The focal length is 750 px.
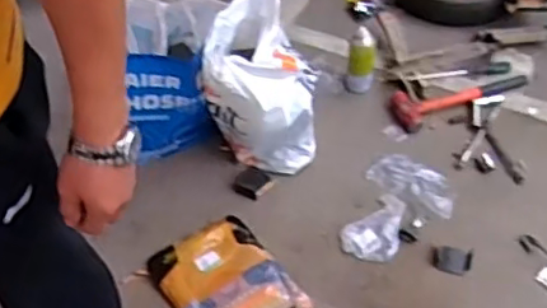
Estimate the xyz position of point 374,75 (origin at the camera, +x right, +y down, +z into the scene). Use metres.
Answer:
(0.224, -0.174, 1.674)

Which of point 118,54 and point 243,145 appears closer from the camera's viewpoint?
point 118,54

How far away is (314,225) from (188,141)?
32.3 centimetres

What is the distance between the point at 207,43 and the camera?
137.3cm

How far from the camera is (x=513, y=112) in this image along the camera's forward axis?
162.0 centimetres

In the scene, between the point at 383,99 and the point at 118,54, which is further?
the point at 383,99

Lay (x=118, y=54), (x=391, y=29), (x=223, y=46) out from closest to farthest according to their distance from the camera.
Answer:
(x=118, y=54), (x=223, y=46), (x=391, y=29)

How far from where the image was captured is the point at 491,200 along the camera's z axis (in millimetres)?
1512

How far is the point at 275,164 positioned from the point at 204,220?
19.1 cm

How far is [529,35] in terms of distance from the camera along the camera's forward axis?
1703 millimetres

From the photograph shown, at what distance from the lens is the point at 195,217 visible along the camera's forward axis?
157.4 centimetres

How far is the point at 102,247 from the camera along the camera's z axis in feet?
5.14

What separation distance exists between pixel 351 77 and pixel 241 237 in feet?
1.44

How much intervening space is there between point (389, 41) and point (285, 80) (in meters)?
0.35

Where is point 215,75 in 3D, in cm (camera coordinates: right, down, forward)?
(-10.4, -14.0, 133.0)

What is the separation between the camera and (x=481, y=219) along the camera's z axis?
1491mm

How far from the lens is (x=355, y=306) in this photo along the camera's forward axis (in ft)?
4.79

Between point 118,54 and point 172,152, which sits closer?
point 118,54

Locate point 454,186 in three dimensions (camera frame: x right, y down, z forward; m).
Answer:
(0.365, 0.066, 1.528)

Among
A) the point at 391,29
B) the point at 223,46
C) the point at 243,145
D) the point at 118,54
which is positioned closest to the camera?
the point at 118,54

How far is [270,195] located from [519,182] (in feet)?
1.66

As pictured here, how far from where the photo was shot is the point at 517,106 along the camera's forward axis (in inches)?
64.10

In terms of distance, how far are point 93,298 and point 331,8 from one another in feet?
3.36
